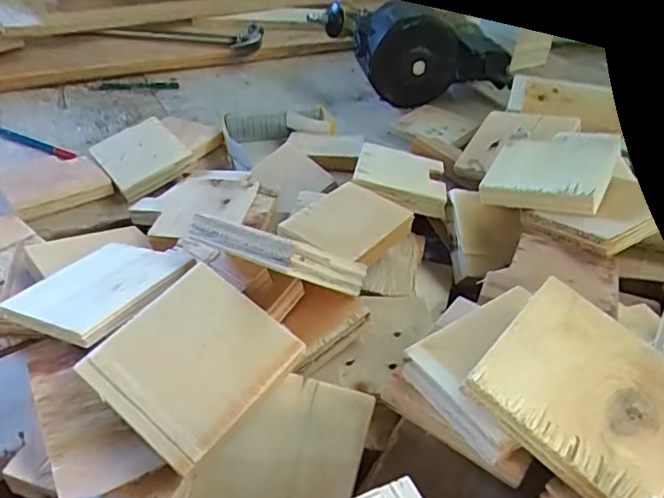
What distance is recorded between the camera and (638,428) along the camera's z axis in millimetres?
240

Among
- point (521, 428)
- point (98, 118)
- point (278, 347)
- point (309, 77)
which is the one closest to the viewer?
point (521, 428)

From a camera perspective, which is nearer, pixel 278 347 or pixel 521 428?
pixel 521 428

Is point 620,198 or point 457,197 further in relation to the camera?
point 457,197

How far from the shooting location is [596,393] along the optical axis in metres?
0.249

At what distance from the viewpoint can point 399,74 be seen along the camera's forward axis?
735mm

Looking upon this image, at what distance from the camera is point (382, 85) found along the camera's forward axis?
74.9cm

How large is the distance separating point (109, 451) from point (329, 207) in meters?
0.237

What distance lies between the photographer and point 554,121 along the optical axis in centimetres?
51.3

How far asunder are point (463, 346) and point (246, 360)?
0.393ft

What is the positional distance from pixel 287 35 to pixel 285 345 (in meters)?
0.772

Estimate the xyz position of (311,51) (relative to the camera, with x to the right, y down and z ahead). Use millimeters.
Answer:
(-33, -326, 881)

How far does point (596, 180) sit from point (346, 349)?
23.9cm

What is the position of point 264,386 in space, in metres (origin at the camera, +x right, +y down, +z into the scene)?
(-0.036, 0.073, 0.286)

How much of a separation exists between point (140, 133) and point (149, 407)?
15.42 inches

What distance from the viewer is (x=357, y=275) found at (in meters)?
0.361

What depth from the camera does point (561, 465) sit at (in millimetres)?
230

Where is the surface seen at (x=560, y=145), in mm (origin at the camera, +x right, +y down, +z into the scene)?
(193, -88, 453)

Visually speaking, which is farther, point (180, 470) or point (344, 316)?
point (344, 316)

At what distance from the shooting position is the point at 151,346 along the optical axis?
28.8cm

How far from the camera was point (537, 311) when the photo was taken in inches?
10.67

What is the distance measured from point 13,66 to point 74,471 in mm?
669

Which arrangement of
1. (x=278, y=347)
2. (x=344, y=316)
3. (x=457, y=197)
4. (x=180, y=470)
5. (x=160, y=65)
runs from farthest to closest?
1. (x=160, y=65)
2. (x=457, y=197)
3. (x=344, y=316)
4. (x=278, y=347)
5. (x=180, y=470)
